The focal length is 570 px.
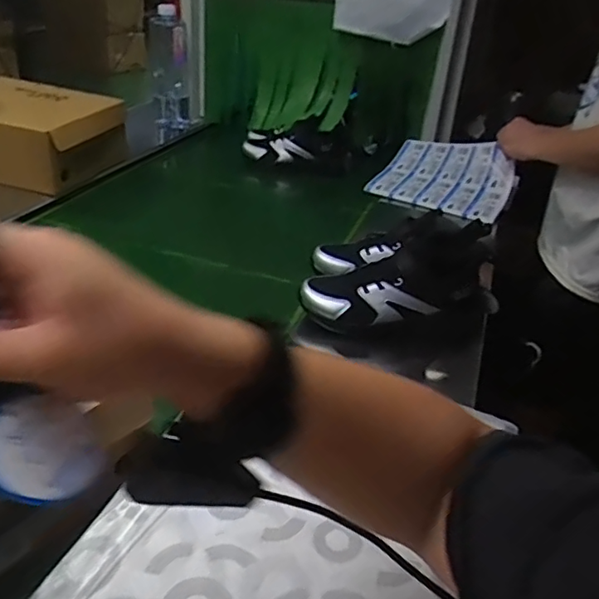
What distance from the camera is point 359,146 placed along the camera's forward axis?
1327mm

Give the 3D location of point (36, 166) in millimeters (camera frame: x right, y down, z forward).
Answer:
(-445, -226, 963)

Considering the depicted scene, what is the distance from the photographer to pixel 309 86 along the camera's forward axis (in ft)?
4.05

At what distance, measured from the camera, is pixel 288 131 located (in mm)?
1201

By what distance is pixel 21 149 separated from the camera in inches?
37.36

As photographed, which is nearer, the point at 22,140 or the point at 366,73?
the point at 22,140

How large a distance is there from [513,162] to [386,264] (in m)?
0.41

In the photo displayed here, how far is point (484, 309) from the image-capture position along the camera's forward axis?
0.72 m

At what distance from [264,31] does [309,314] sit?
782mm

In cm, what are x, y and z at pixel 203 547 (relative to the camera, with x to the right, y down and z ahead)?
(-6.9, 17.7, 40.7)

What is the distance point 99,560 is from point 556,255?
2.707 feet

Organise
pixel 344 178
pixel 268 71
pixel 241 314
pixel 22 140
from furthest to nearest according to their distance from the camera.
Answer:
pixel 268 71 > pixel 344 178 > pixel 22 140 > pixel 241 314

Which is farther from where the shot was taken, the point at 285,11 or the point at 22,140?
the point at 285,11

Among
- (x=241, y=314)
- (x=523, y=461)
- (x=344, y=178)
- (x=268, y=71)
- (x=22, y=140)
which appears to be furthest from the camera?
(x=268, y=71)

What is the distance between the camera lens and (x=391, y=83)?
3.868ft

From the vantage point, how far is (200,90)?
4.402 feet

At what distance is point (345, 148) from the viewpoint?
3.956 feet

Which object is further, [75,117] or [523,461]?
[75,117]

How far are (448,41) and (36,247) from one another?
1019 mm

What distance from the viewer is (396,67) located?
1148 millimetres

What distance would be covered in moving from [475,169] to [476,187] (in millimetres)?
36

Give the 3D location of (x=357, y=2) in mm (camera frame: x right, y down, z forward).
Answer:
(111, -571, 1090)

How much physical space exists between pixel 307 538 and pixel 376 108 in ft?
3.36
